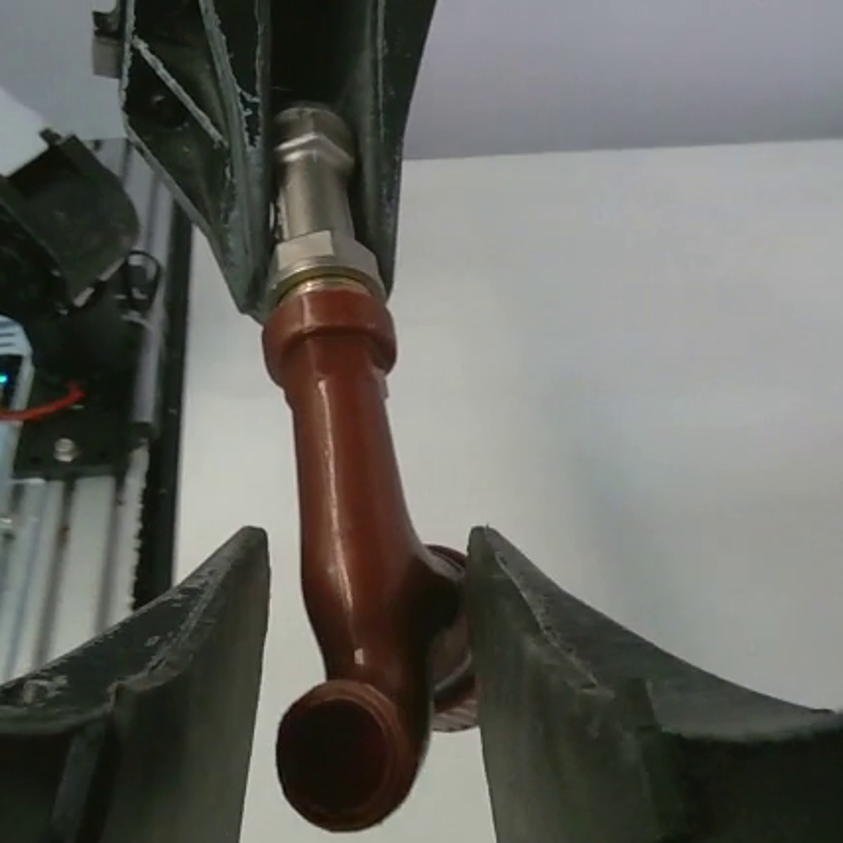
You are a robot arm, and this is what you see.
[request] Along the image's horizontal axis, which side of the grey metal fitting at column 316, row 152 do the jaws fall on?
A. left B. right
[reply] B. right
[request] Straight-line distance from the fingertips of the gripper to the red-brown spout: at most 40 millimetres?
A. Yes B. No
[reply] A. Yes
